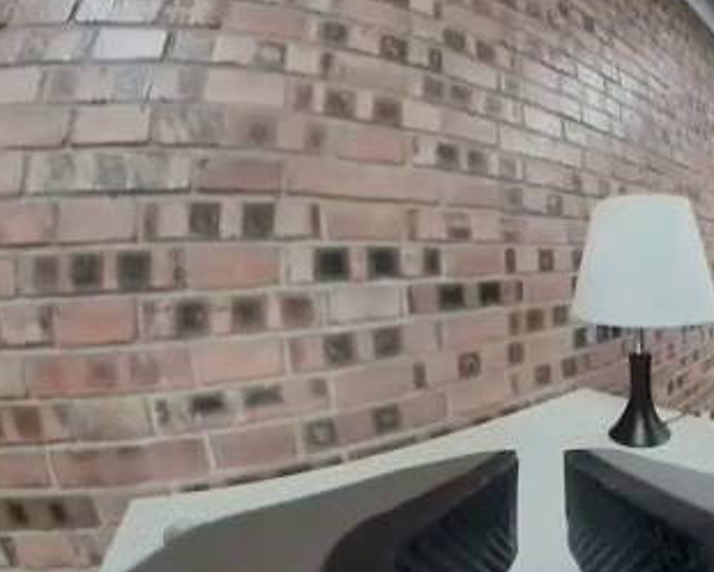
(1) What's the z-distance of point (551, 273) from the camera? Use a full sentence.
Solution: The estimated depth of point (551, 273) from the camera is 59.7 centimeters.
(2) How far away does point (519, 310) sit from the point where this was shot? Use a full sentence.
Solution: The distance between the lens and point (519, 310) is 57.8 centimeters.
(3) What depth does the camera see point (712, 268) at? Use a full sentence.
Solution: The camera's distance to point (712, 268) comes out to 79.0 centimeters.
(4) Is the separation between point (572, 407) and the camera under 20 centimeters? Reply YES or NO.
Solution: NO.
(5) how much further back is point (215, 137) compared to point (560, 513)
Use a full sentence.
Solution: Relative to point (560, 513), point (215, 137) is further back by 18.9 centimeters.
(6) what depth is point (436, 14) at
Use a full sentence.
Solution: In this image, the depth of point (436, 14) is roughly 53.2 centimeters.
